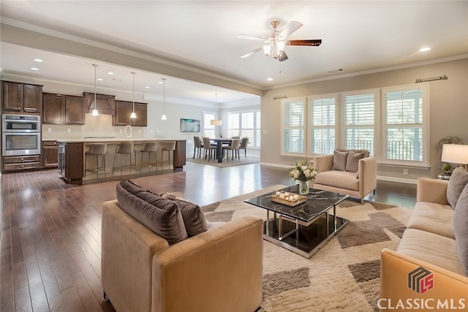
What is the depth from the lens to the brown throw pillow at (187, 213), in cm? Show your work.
Edge pixels: (166, 193), (195, 235)
True span across the view ≈ 28.1 cm
Apparent span = √((195 − 166)² + (235 − 193)²) = 51 px
Focal length ≈ 230 px
Depth = focal length × true span ÷ apparent span = 230 × 28.1 ÷ 51 = 126.7 cm
